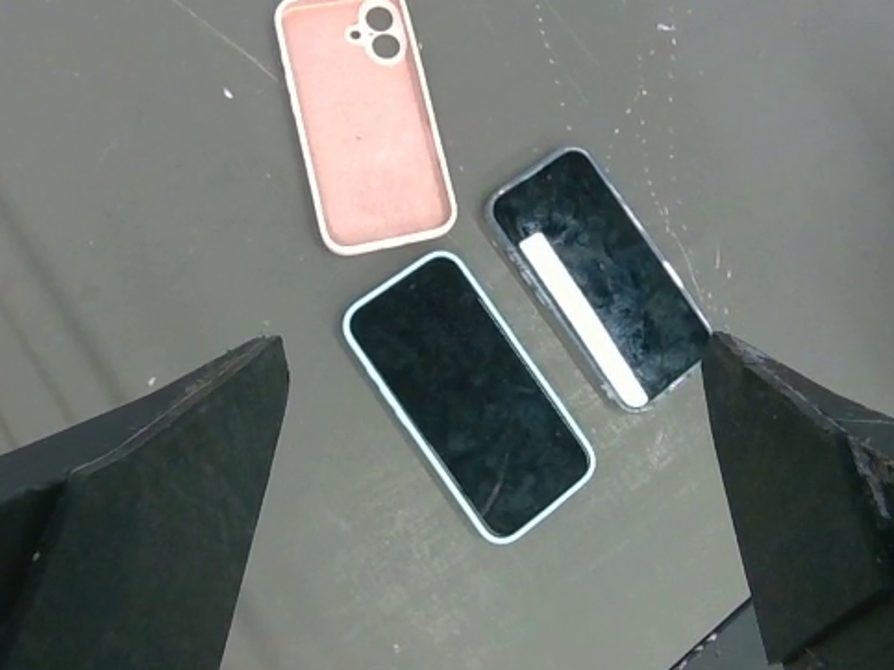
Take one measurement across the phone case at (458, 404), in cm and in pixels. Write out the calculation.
Physical size ≈ 7.7 cm
Edge pixels: (412, 437), (528, 356)
Apparent size = √((528 - 412)² + (437 - 356)²) = 141 px
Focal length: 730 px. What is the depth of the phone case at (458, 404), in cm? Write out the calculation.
Depth = focal length × physical size / apparent size = 730 × 7.7 / 141 = 39.9 cm
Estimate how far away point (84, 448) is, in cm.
8.9
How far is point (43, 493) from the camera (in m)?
0.072
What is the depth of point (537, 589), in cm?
39.0
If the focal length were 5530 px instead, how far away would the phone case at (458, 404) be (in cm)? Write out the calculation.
Depth = focal length × physical size / apparent size = 5530 × 7.7 / 141 = 302.0 cm
